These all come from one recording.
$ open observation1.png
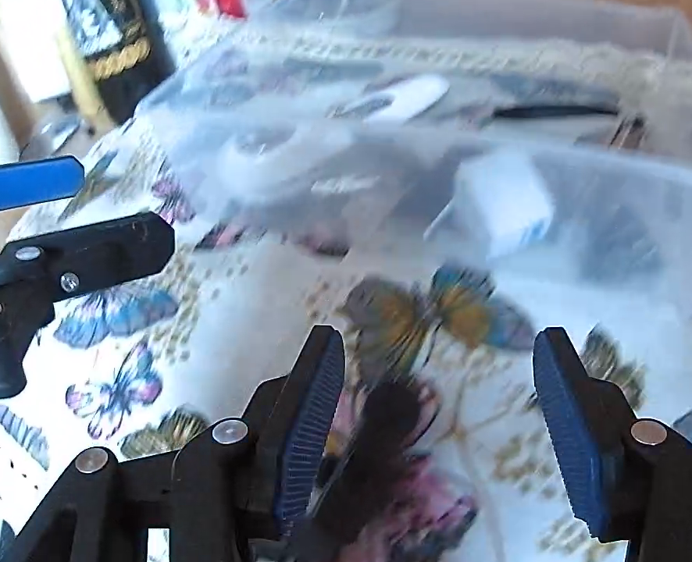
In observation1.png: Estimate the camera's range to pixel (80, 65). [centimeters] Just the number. 36.0
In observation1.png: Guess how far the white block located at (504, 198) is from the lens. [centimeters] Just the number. 16.0
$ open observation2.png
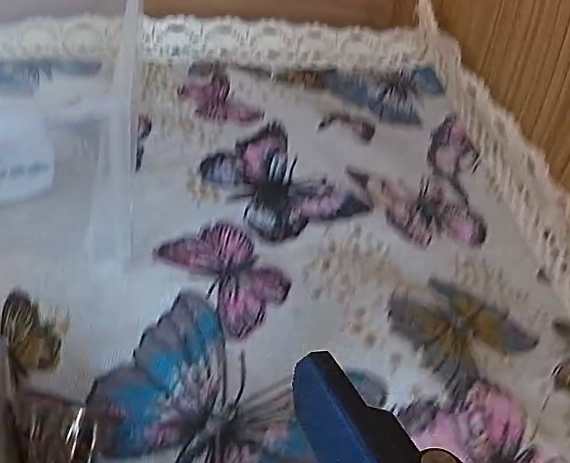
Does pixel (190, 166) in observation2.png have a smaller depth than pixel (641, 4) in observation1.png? yes
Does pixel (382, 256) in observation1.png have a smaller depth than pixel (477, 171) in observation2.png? yes
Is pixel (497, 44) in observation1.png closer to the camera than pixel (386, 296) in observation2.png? no
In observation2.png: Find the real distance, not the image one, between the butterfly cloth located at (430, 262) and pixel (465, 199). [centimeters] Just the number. 6.2
